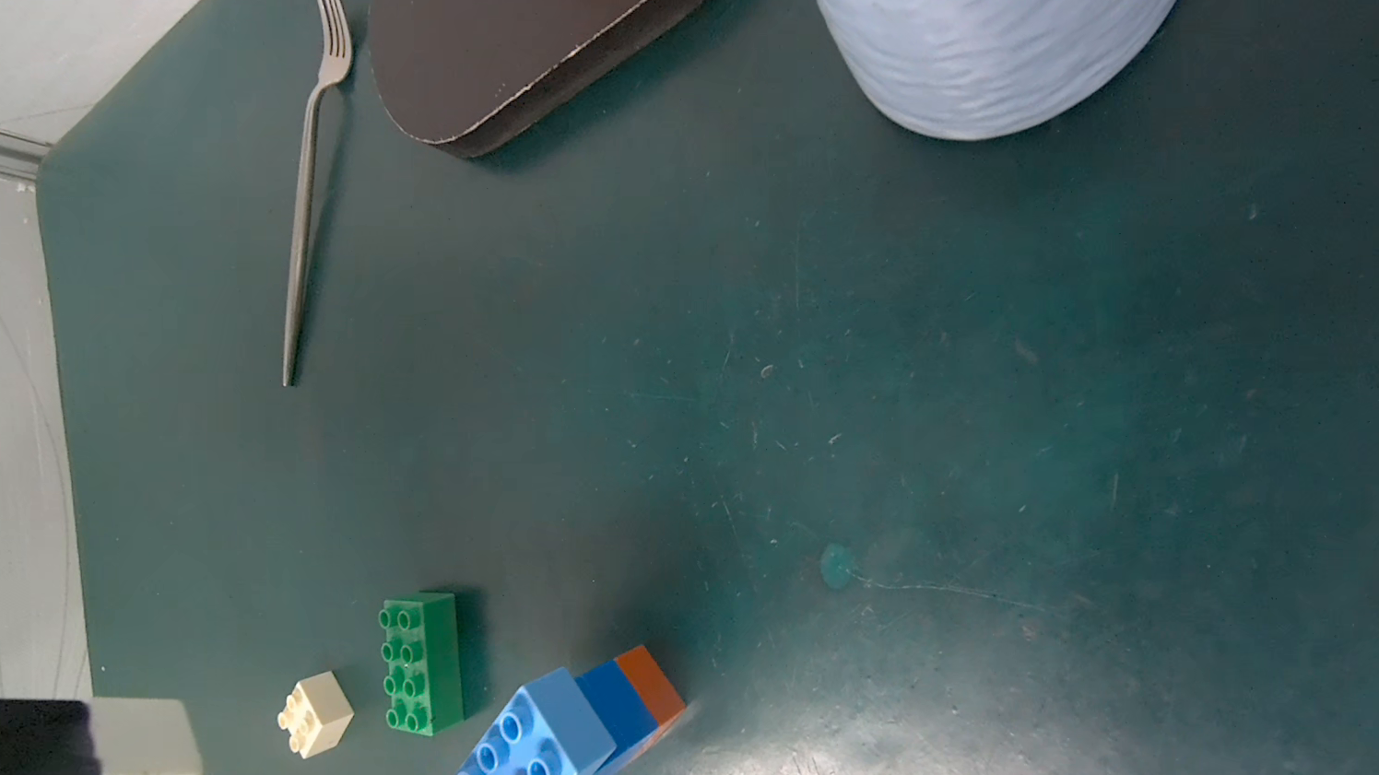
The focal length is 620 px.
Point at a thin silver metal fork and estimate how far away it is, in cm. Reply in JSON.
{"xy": [336, 40], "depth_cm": 36.4}
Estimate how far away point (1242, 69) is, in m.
0.168
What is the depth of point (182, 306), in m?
0.479
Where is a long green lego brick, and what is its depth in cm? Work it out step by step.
Position in the image: (423, 685)
Opposite edges: (387, 667), (458, 662)
Apparent size = sqrt((458 - 387)^2 + (667 - 662)^2) = 71 px
Actual size ≈ 3.9 cm
Depth = focal length * actual size / apparent size = 620 * 3.9 / 71 = 34.1 cm
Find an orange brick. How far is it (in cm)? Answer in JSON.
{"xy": [638, 662], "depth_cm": 26.1}
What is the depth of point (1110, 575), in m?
0.186
